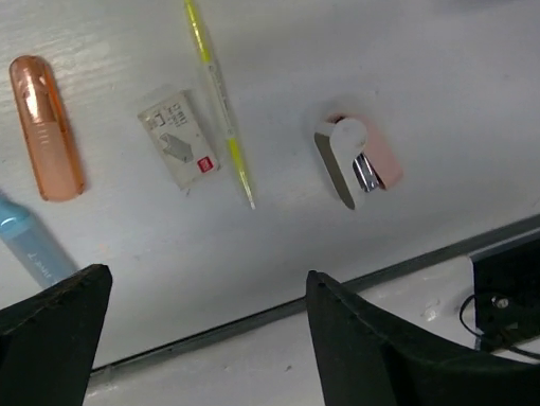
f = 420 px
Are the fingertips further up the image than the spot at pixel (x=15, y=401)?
yes
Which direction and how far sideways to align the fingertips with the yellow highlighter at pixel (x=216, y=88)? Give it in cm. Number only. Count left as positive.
-0.1
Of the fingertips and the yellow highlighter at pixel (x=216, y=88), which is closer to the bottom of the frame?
the fingertips
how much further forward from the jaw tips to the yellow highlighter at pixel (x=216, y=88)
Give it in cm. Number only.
14.8
